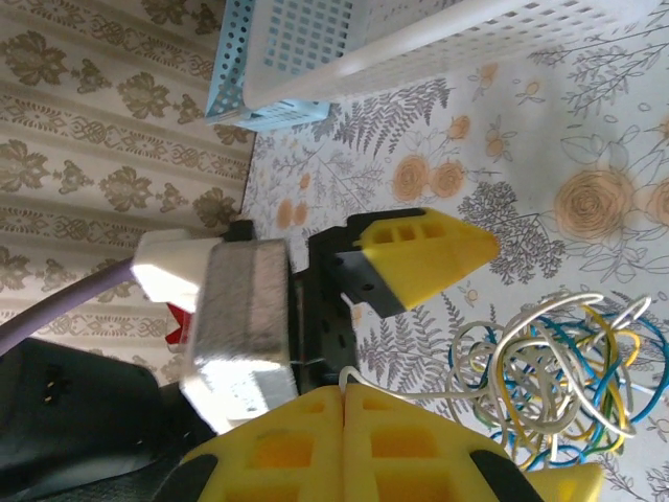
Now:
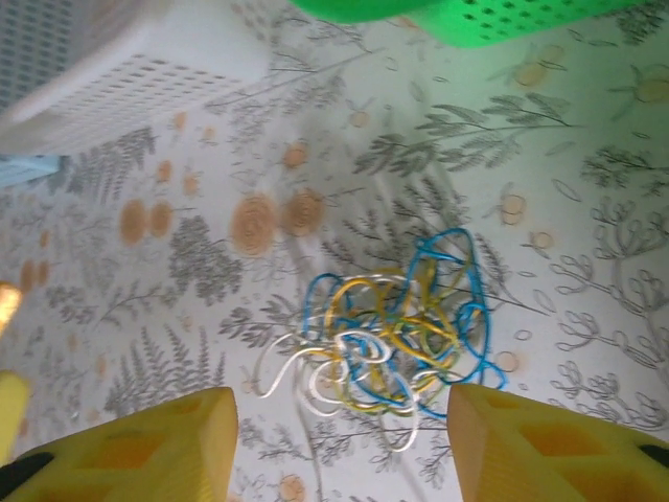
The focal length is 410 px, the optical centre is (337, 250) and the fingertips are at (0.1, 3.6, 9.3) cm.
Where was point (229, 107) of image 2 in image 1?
[571, 55]
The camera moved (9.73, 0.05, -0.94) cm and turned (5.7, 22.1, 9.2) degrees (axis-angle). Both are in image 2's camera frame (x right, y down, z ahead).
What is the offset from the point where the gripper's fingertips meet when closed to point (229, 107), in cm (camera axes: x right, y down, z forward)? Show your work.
In image 1: (571, 55)
Lens distortion: small
With the camera's turn undone = (571, 55) rotated by (-5.7, -22.1, -9.2) degrees = (362, 104)
Shift in x = 362 − 229 = 133 px
Pixels from centre = 362 − 337 = 25 px
Depth = (focal length × move right − pixels from centre × move ahead) / shift = (410 × 9.73 − 25 × (-0.94)) / 133 = (3989.3 − (-23.5)) / 133 = 4012.8 / 133 = 30.2 cm
Right of the camera = (x − centre x) × depth / focal length = (229 − 337) × 30.2 / 410 = -8.0 cm
Down from the camera = (y − centre y) × depth / focal length = (107 − 250) × 30.2 / 410 = -10.5 cm
From the fingertips = (right, down, depth) − fingertips = (-8.0, -10.5, 30.2) − (0.1, 3.6, 9.3) = (-8.1, -14.1, 20.9) cm
Would closing now pinch that exact spot? no
